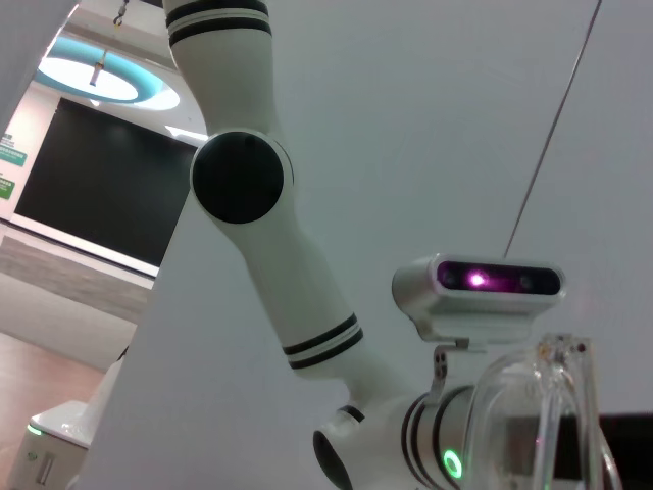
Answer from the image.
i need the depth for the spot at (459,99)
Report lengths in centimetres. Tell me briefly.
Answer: About 76.7 centimeters from the camera.
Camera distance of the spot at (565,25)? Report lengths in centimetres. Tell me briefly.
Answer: Approximately 76.6 centimeters.
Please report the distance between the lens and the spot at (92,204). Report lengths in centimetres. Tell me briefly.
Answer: 529.7 centimeters from the camera.
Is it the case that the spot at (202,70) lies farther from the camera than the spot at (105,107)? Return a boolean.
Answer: false
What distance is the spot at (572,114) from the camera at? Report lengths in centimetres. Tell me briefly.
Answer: 75.9 centimeters or so.
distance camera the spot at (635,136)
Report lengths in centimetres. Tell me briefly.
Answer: Estimated at 75.3 centimeters.
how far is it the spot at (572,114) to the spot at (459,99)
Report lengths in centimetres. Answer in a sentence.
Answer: It's about 13.7 centimeters.
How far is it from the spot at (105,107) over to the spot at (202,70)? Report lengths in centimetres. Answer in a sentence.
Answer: The distance is about 535.4 centimeters.
